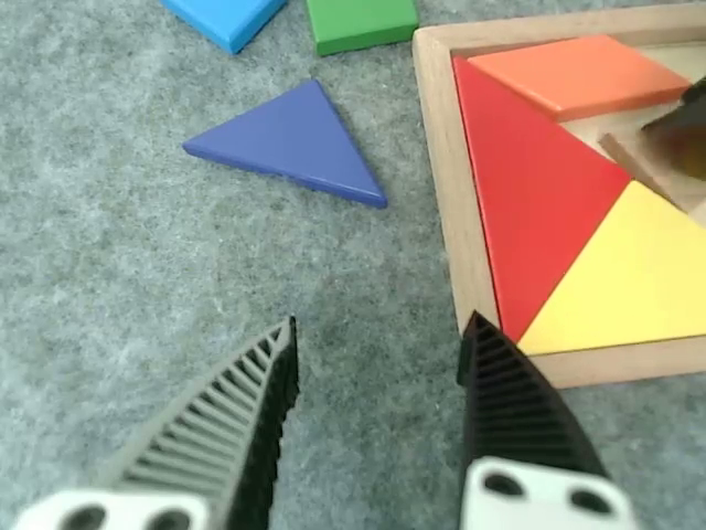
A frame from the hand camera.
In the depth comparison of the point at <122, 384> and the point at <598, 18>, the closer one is the point at <122, 384>.
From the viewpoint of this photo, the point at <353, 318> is 0.127 m away.
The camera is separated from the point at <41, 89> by 0.140 m.
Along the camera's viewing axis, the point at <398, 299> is 0.128 m out.
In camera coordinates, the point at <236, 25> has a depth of 0.137 m.
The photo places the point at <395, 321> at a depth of 0.127 m.
